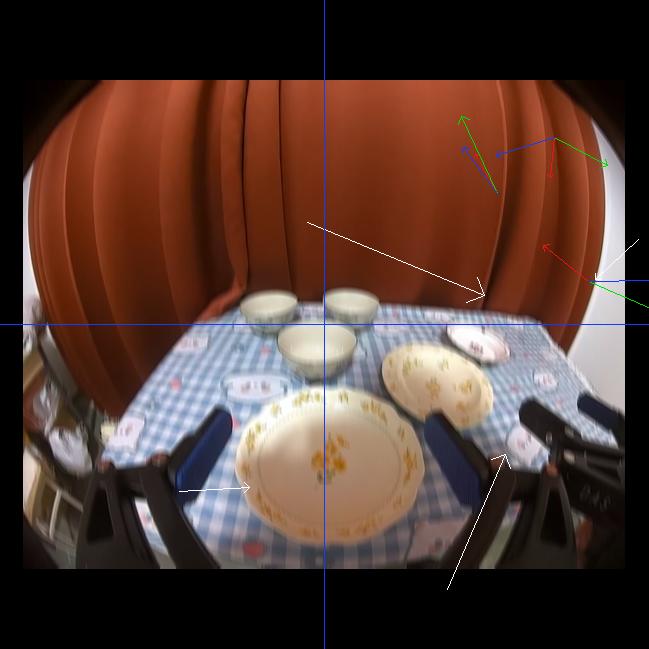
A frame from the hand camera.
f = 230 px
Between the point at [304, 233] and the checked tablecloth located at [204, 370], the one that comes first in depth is the checked tablecloth located at [204, 370].
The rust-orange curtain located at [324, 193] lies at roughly 469 mm from the camera.
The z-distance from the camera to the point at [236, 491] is 220 mm.
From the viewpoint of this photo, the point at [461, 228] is 500 mm away.
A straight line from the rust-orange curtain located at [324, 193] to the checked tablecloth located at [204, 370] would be 475 mm long.
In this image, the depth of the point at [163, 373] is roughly 380 mm.
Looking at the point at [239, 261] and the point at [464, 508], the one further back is the point at [239, 261].
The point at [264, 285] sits 603 mm from the camera.
